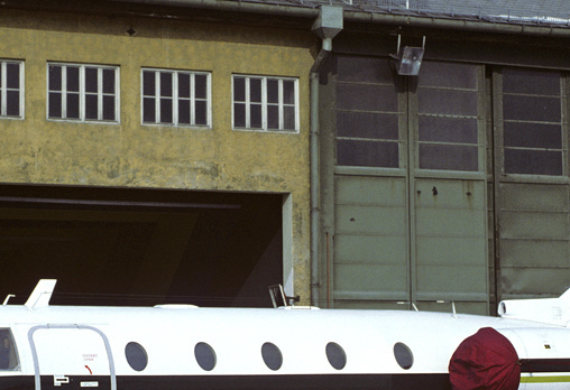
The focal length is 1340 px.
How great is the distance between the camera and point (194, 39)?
3501 cm

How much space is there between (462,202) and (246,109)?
6.45 metres

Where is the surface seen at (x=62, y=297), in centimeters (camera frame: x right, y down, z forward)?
(-814, 376, 4909)

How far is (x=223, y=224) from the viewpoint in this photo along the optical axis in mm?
39294

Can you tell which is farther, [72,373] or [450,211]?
[450,211]

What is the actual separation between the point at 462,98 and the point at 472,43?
5.02 feet

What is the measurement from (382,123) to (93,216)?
996cm

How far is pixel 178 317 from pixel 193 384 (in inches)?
39.1

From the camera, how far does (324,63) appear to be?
35637mm

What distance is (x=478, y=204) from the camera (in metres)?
36.6

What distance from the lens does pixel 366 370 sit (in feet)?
54.6

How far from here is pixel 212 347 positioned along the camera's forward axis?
52.2ft

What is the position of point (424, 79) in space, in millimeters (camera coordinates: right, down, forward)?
(3798, -3148, 36460)

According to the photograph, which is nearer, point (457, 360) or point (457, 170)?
point (457, 360)

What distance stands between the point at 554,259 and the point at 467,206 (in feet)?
9.67

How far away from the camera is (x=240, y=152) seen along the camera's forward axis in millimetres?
34849

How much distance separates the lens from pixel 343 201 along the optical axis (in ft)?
117

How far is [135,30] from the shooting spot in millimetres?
34631

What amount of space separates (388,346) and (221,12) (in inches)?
757

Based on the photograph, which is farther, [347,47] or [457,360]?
[347,47]

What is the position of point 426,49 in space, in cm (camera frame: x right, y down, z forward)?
(386, -394, 3651)
